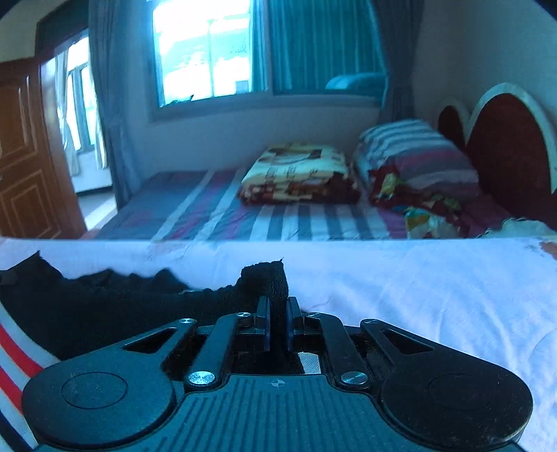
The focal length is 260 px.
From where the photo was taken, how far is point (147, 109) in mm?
1453

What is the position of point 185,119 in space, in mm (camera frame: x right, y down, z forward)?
(-616, -796, 1475)

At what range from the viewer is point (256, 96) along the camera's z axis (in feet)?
4.754

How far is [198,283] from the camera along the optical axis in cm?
23.8

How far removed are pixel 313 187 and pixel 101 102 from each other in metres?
1.526

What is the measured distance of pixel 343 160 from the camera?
1.148 metres

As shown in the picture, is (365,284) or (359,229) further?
(359,229)

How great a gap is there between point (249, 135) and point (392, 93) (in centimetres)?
96.4

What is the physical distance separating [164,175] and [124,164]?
1.036ft

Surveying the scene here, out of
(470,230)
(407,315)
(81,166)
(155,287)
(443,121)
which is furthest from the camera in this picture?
(81,166)

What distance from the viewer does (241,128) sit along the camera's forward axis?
151.1cm

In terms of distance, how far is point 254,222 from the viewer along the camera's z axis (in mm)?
951

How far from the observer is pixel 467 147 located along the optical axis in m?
1.111

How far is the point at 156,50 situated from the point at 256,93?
2.723 ft

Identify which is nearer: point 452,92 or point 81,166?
point 452,92

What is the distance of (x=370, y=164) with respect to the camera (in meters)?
1.194

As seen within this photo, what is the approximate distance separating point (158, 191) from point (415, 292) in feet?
4.721

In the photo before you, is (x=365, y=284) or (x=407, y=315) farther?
(x=365, y=284)

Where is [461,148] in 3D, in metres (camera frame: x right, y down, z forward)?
(1.068, -0.544, 1.176)

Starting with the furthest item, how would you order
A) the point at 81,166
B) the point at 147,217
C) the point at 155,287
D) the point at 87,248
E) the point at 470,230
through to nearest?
the point at 81,166 → the point at 147,217 → the point at 470,230 → the point at 87,248 → the point at 155,287

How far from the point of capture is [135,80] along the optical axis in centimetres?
131.7

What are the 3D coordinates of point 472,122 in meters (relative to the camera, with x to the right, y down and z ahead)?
(1.069, -0.655, 1.019)

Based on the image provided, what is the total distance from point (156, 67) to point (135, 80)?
0.173 metres
